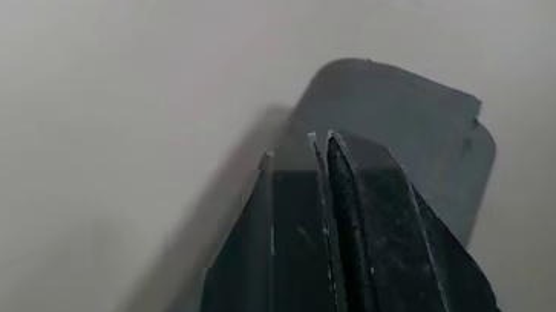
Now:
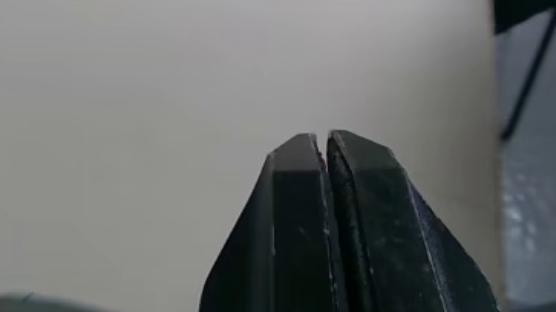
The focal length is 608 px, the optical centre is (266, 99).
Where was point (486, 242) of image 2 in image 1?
out of view
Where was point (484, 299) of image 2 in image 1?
on the gripper
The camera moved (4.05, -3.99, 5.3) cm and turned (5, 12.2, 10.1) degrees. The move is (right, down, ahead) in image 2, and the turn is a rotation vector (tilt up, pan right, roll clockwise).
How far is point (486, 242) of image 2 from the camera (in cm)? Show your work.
Match in image 1: out of view, so can't triangulate
Depth by eye ≈ 20.4 cm
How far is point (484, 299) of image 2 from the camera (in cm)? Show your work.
Match in image 1: it moves with the camera, so can't triangulate
Depth by eye ≈ 6.5 cm
